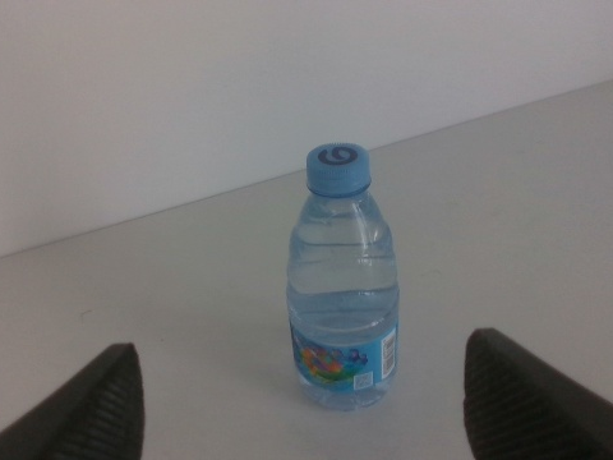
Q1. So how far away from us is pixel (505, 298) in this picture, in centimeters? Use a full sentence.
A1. From where the picture was taken, pixel (505, 298) is about 44.1 centimeters away.

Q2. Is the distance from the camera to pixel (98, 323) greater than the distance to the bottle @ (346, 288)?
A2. Yes.

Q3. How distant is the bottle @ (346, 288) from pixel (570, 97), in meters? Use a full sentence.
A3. The bottle @ (346, 288) lies at a distance from pixel (570, 97) of about 0.572 meters.

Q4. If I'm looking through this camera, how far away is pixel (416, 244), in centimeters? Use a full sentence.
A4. The camera is separated from pixel (416, 244) by 50.6 centimeters.

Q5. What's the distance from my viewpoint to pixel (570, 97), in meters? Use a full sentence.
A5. The camera sees pixel (570, 97) at a depth of 0.742 meters.

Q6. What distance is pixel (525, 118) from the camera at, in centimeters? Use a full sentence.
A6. The estimated depth of pixel (525, 118) from the camera is 70.2 centimeters.

